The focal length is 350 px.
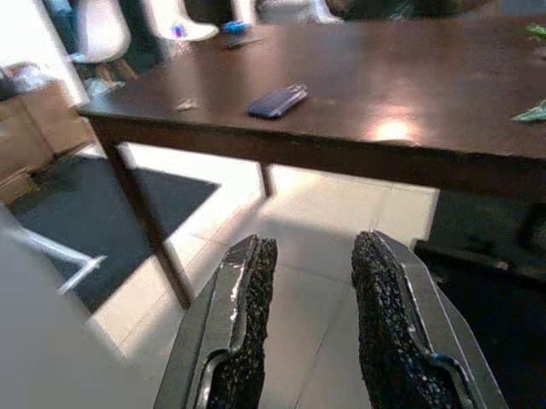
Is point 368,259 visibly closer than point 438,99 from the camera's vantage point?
Yes

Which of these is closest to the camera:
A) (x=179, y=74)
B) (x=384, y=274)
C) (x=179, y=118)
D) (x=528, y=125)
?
(x=384, y=274)

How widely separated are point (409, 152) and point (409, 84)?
0.682ft

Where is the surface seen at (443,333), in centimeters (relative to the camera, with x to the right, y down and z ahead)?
(3.3, 2.5, 6.7)

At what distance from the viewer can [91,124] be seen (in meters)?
0.783

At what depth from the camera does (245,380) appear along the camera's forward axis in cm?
7.0

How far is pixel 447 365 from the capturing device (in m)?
0.063

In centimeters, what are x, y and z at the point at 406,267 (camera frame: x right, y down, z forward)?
(3.1, 1.5, 8.2)

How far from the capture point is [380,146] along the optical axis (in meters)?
0.464

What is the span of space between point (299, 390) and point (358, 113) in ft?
2.256

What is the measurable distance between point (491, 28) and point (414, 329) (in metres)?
1.046

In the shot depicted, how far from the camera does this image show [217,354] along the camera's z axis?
66 millimetres

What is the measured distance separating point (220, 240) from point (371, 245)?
127.5 cm

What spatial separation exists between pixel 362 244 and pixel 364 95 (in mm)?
536

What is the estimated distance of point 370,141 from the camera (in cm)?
46.9

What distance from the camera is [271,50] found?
89.2cm

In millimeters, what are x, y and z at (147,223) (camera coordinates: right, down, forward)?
(-353, 54, 939)

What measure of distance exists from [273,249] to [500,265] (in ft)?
3.608

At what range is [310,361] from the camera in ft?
2.975

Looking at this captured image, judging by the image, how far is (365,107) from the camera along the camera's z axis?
1.798ft

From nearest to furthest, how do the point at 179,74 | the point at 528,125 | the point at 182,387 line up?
1. the point at 182,387
2. the point at 528,125
3. the point at 179,74

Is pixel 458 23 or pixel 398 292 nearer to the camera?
pixel 398 292

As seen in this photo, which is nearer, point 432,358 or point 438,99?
point 432,358
